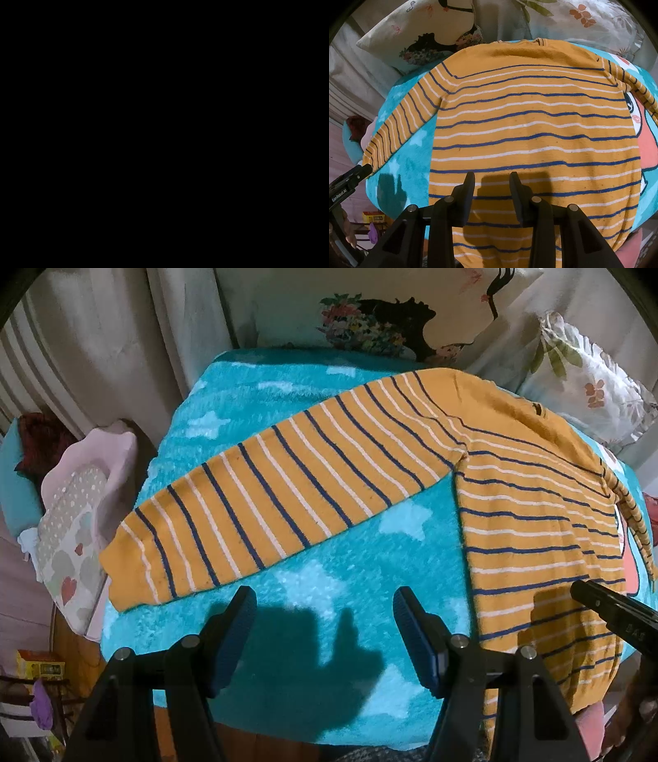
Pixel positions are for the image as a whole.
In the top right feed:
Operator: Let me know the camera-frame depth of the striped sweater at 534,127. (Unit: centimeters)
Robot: 17.4 centimeters
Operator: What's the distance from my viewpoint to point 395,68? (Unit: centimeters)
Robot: 38.5 centimeters
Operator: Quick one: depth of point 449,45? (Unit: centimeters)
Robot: 27.1 centimeters
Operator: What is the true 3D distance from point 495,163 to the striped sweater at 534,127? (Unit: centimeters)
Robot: 7.5 centimeters
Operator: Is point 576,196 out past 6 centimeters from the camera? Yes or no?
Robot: yes
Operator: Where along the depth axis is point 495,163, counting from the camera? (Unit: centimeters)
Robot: 17.6 centimeters
